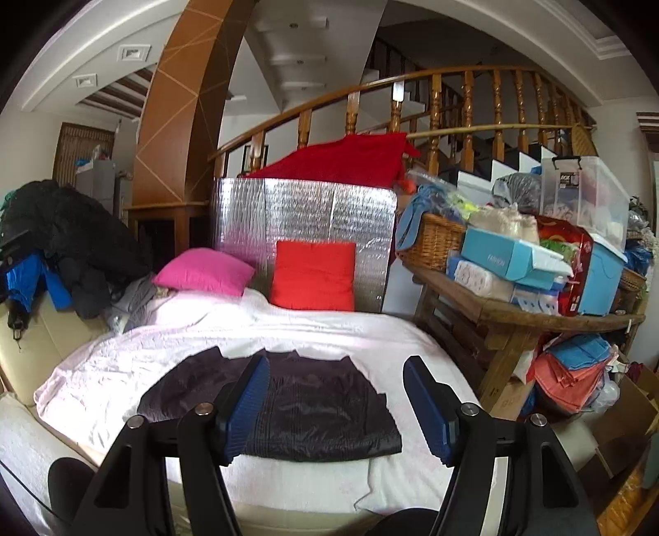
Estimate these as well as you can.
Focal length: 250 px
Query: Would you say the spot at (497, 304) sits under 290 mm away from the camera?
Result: No.
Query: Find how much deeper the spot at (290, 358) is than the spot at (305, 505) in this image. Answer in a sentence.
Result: The spot at (290, 358) is more remote from the camera than the spot at (305, 505) by 371 mm.
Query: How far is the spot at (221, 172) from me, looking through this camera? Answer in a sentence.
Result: Looking through the camera, the spot at (221, 172) is about 1252 mm away.
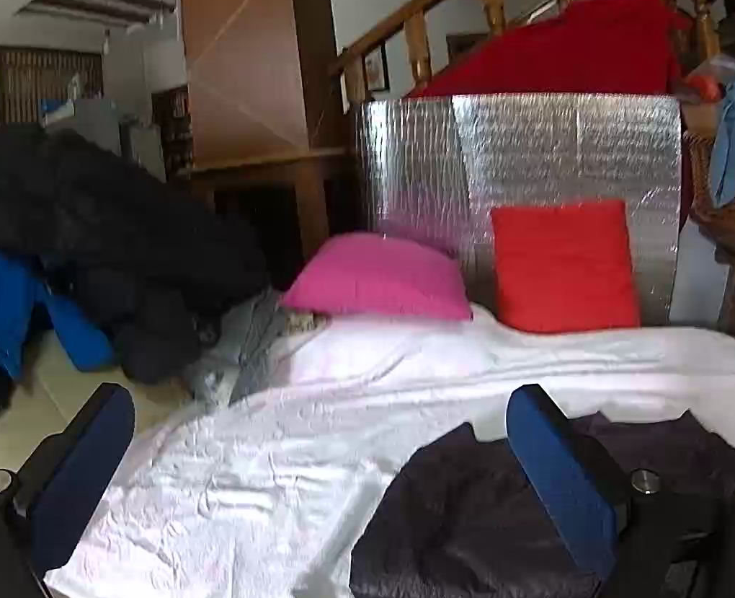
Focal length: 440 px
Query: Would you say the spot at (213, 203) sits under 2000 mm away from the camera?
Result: Yes.
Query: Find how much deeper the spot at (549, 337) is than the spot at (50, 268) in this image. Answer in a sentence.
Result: The spot at (549, 337) is more remote from the camera than the spot at (50, 268) by 399 mm.
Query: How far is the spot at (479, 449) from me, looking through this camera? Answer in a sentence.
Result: Looking through the camera, the spot at (479, 449) is about 596 mm away.
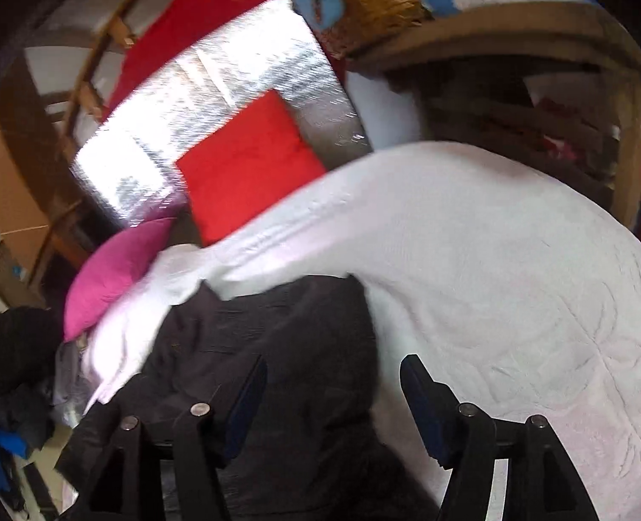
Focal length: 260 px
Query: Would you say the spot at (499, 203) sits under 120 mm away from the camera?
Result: No.
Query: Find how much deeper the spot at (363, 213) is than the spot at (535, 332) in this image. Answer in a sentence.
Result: The spot at (363, 213) is more remote from the camera than the spot at (535, 332) by 244 mm.
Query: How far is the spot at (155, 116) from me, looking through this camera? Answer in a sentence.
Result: Looking through the camera, the spot at (155, 116) is about 655 mm away.
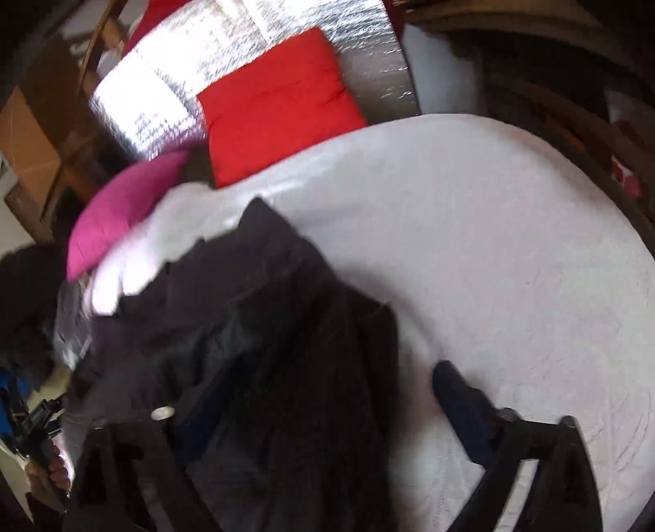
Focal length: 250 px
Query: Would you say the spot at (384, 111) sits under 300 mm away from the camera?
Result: No.
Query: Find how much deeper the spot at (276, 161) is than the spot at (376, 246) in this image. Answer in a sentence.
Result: The spot at (276, 161) is more remote from the camera than the spot at (376, 246) by 272 mm.
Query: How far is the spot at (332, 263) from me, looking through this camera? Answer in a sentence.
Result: Looking through the camera, the spot at (332, 263) is about 223 mm away.
